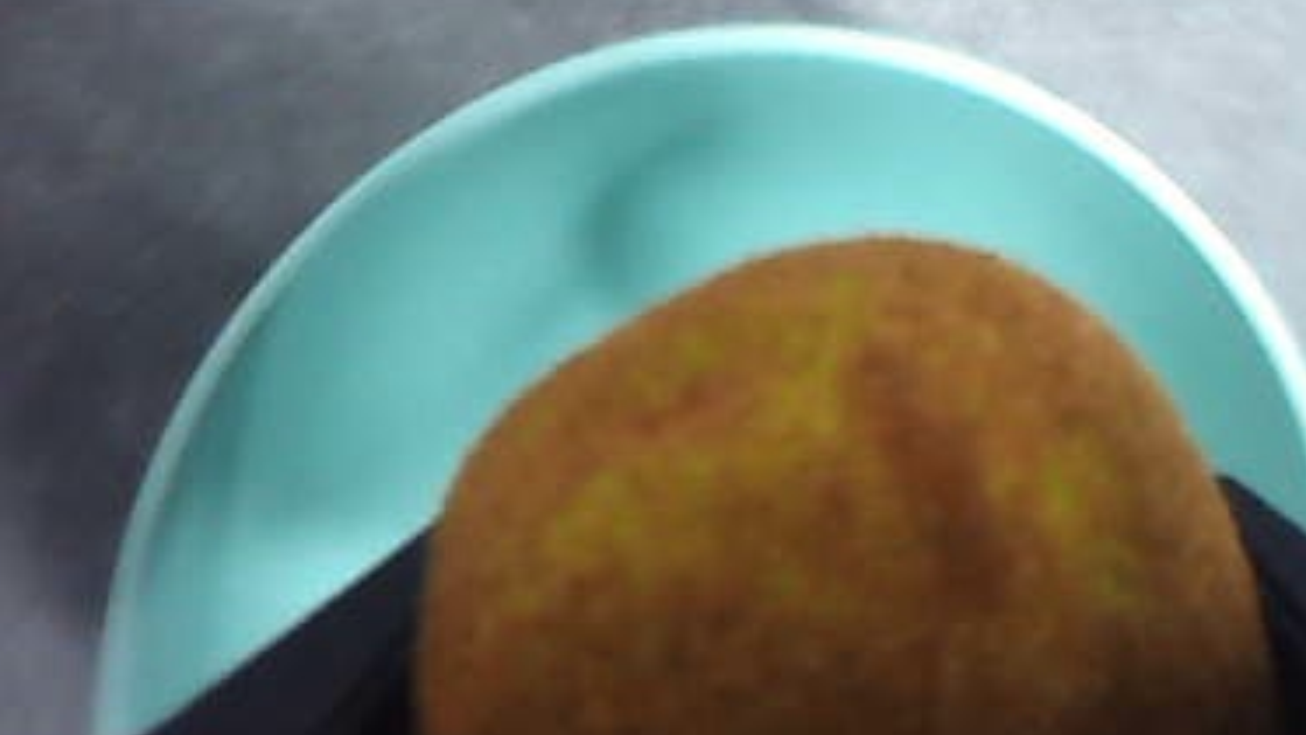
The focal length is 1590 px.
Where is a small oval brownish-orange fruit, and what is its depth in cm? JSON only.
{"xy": [849, 670], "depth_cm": 8.1}
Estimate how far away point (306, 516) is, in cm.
16.9
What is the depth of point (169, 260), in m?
0.196
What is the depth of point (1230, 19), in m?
0.235
